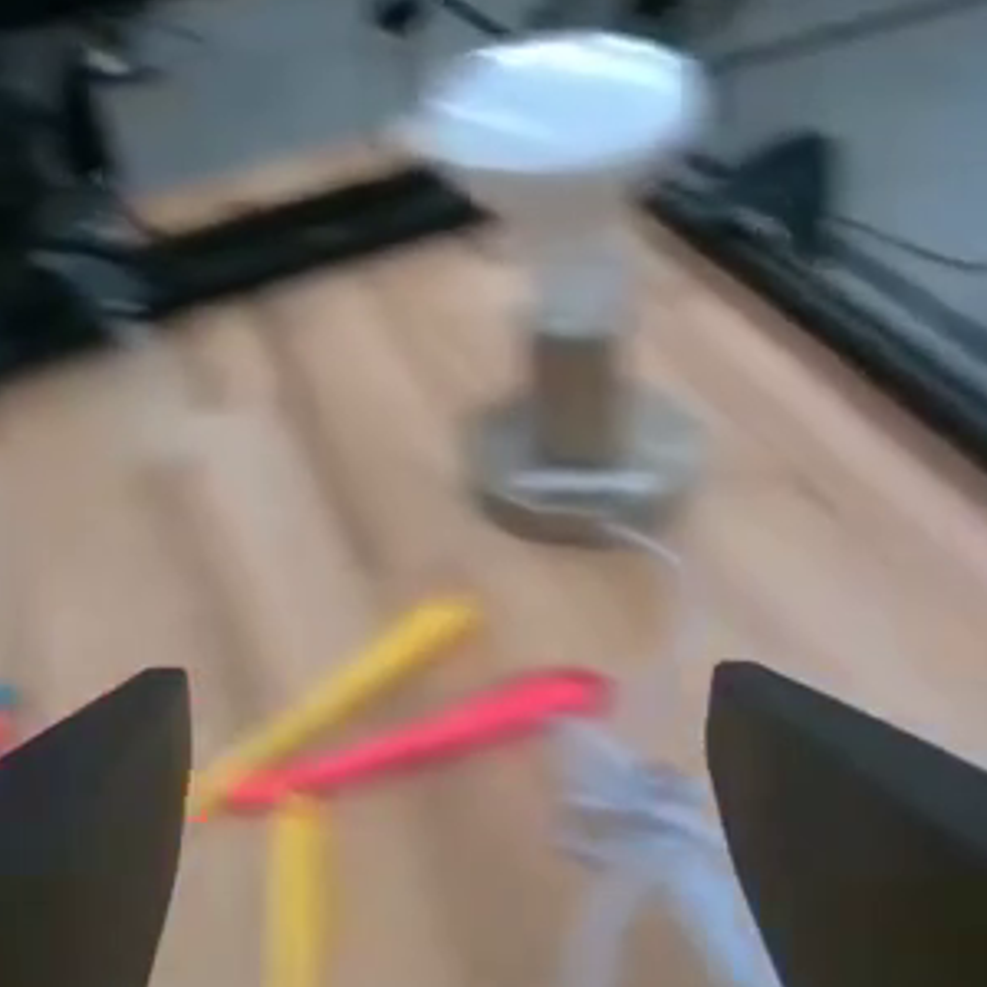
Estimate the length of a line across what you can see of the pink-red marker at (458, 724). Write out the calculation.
Physical span ≈ 13.6 cm
Edges: (231, 789), (607, 682)
Span in pixels = sqrt((607 - 231)^2 + (789 - 682)^2) = 391 px
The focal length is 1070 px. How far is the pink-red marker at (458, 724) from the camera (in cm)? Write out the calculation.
Depth = focal length * physical span / span in pixels = 1070 * 13.6 / 391 = 37.2 cm
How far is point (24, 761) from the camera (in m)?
0.079
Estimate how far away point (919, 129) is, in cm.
244.3
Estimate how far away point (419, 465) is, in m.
0.487
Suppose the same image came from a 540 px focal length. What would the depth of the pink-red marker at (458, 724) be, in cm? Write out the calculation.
Depth = focal length * physical span / span in pixels = 540 * 13.6 / 391 = 18.8 cm
